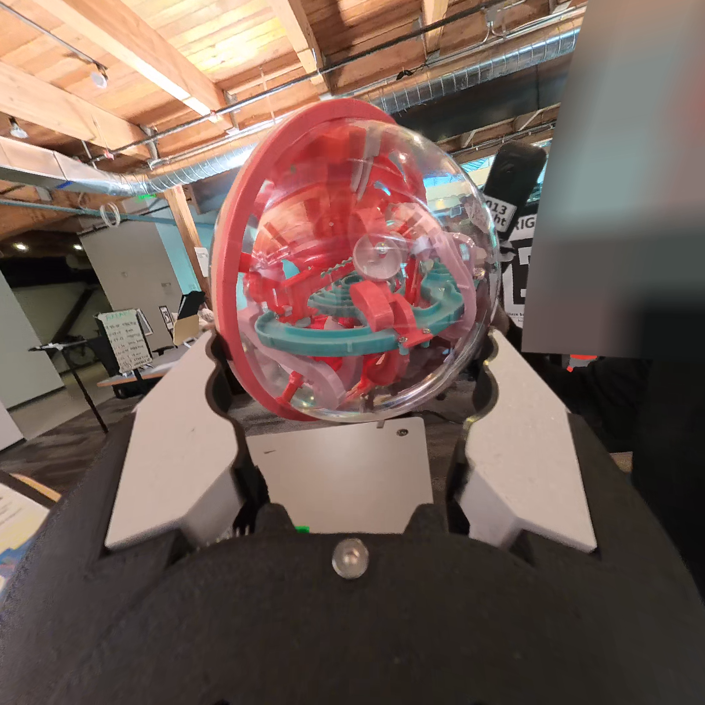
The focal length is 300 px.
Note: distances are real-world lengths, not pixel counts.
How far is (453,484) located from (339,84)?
15.347 ft

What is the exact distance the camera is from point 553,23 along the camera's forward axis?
2.93 m

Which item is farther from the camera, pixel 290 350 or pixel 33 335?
pixel 33 335

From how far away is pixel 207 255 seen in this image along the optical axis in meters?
4.54

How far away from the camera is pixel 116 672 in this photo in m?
0.04

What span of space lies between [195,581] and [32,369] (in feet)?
22.48

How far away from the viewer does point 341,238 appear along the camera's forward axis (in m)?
0.12

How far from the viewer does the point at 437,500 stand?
1241 millimetres

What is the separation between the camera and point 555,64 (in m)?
3.27

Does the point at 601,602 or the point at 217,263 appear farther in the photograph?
the point at 217,263

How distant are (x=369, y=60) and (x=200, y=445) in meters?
4.66

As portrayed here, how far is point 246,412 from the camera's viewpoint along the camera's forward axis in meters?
3.03

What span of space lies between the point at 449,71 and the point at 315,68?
135.3cm

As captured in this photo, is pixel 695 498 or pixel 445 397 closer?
pixel 695 498

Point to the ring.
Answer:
(232, 244)

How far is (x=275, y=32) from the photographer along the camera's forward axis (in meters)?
2.92

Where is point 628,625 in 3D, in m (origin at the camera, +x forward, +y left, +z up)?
(0.045, -0.042, -0.042)

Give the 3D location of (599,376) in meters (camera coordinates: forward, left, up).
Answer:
(0.412, -0.344, -0.033)
